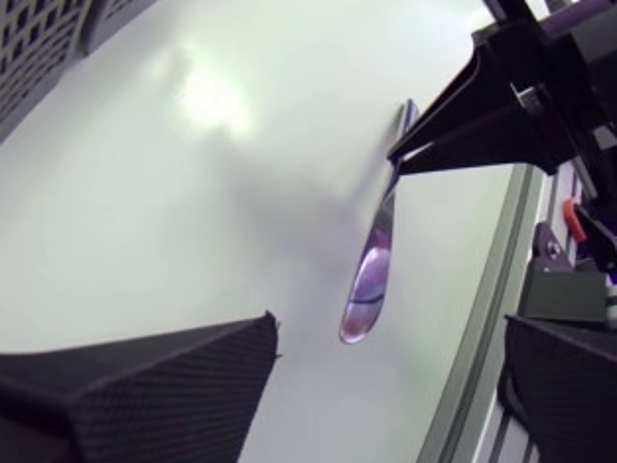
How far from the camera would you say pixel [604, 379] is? 2.2 inches
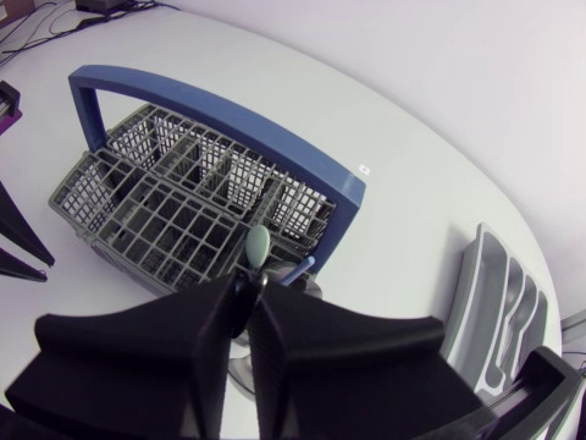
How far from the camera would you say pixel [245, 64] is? 20.1 inches
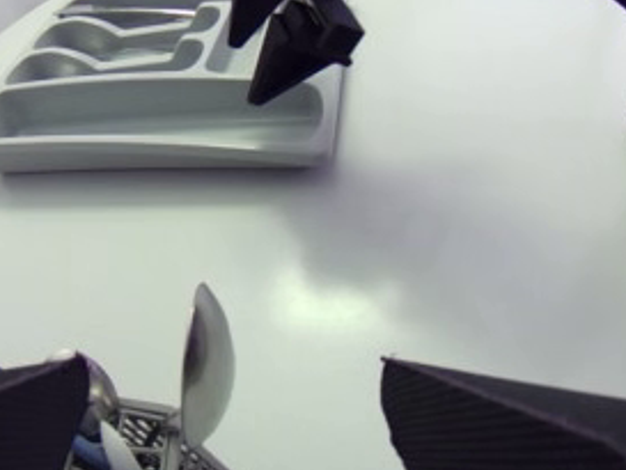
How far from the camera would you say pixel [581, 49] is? 18.5 inches
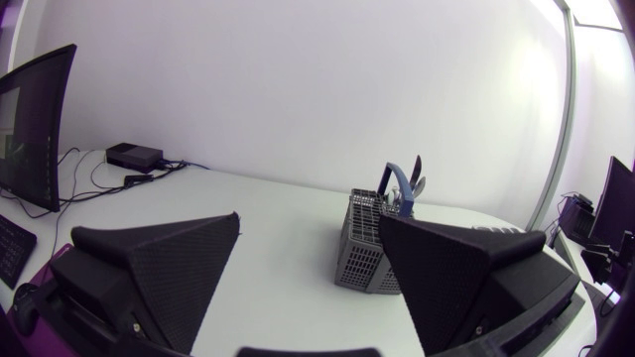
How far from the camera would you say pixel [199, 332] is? 9.1 inches
